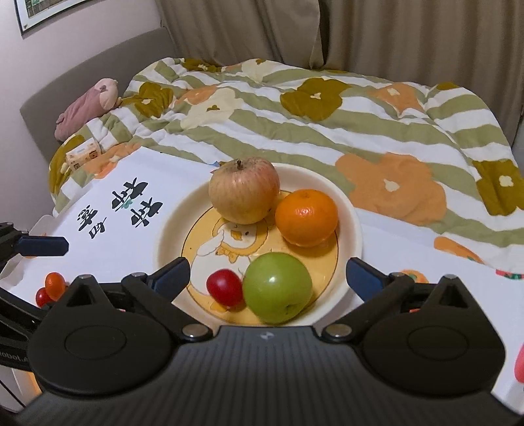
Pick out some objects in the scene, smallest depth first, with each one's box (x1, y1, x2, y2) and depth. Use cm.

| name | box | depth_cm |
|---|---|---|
| green apple | [242, 252, 312, 324] | 15.5 |
| red cherry tomato | [206, 269, 243, 307] | 19.3 |
| round cream plate | [156, 164, 363, 332] | 26.9 |
| striped floral blanket | [49, 58, 524, 279] | 50.6 |
| pink plush toy | [55, 78, 121, 142] | 87.1 |
| beige curtain | [156, 0, 323, 68] | 123.6 |

